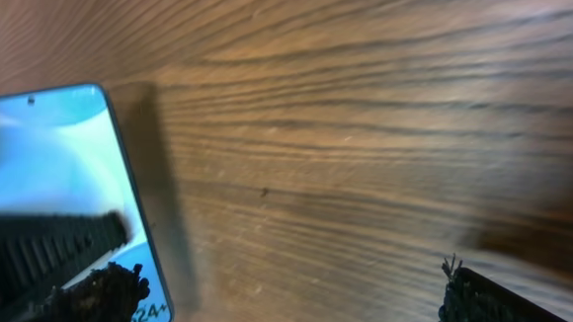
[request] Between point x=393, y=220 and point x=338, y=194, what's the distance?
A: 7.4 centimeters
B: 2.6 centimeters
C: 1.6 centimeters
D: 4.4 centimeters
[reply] B: 2.6 centimeters
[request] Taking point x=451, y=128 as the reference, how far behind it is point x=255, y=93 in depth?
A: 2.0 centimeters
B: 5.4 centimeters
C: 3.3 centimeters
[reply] B: 5.4 centimeters
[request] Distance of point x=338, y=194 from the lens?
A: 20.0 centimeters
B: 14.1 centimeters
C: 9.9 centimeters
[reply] B: 14.1 centimeters
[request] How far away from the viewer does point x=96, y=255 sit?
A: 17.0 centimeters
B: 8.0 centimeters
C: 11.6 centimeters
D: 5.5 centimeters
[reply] A: 17.0 centimeters
